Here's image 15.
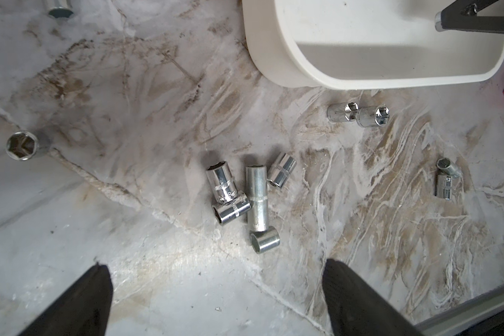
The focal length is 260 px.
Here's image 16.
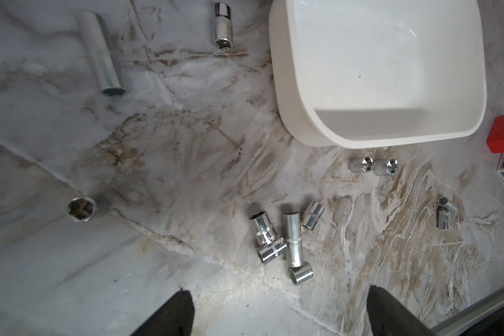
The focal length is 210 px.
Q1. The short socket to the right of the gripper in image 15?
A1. Yes.

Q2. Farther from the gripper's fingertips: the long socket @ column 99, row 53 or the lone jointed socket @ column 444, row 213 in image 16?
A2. The lone jointed socket.

